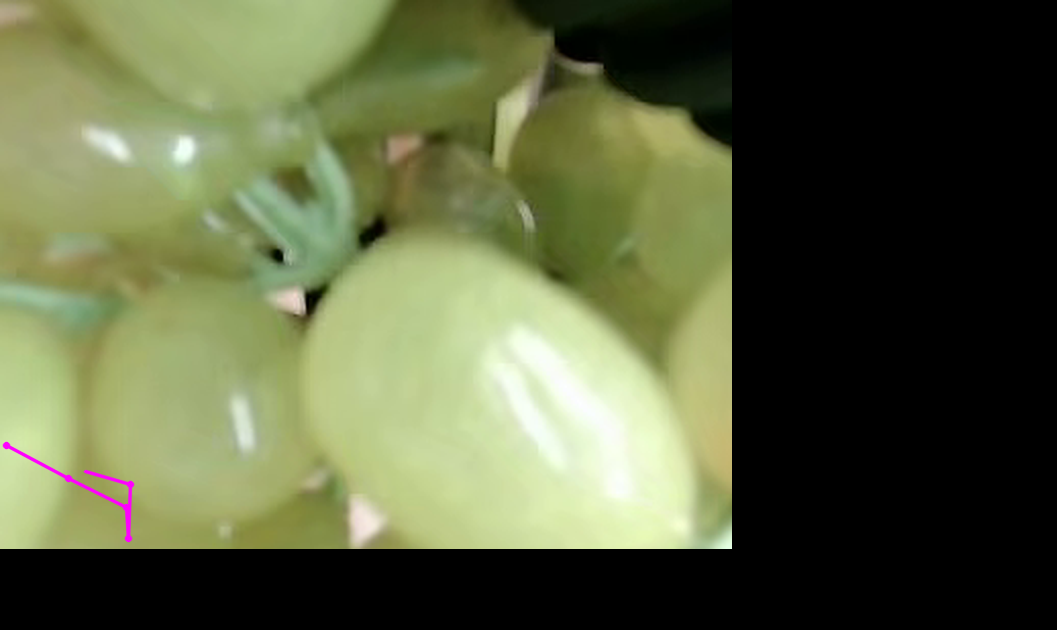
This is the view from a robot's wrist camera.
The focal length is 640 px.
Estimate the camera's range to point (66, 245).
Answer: about 8.6 cm
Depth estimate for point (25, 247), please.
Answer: about 8.3 cm
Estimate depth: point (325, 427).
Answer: about 7.2 cm
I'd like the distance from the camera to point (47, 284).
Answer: about 8.4 cm
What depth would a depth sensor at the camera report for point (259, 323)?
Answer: about 8.3 cm
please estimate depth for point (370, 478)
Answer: about 6.7 cm
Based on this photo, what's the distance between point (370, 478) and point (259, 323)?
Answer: about 2.6 cm
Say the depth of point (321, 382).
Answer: about 7.3 cm
